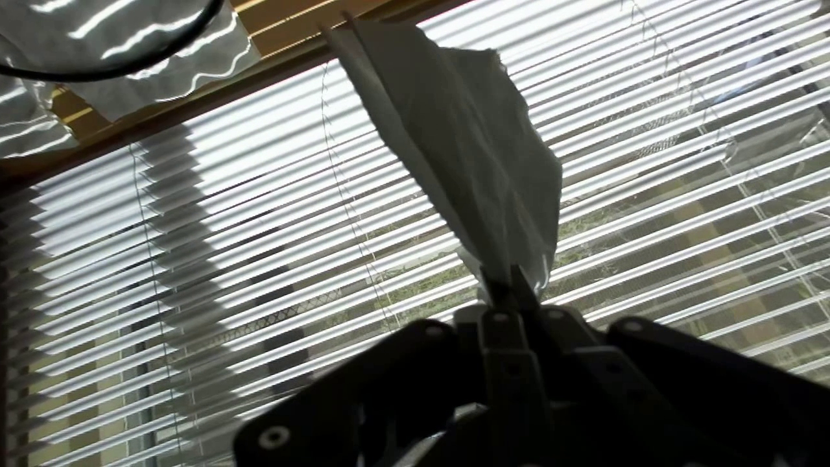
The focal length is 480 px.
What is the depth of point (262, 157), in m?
0.498
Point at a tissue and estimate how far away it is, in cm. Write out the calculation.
Pixel: (477, 143)
Endpoints: (396, 23), (547, 280)
Size in the image = √((547 - 396)² + (280 - 23)²) = 298 px
Physical size ≈ 9.9 cm
Distance = focal length · physical size / size in the image = 480 · 9.9 / 298 = 15.9 cm
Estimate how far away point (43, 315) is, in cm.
48.4
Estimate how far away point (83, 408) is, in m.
0.450
